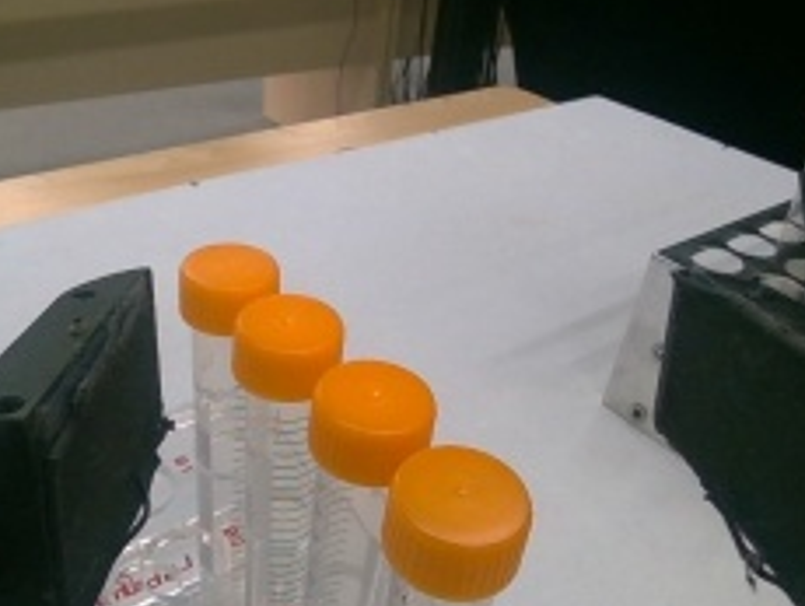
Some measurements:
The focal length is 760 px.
> the orange cap at x=460, y=509, width
[inches]
0.8 inches
> Camera-to-orange cap at x=460, y=509 range?
(A) 4.2 inches
(B) 2.0 inches
A
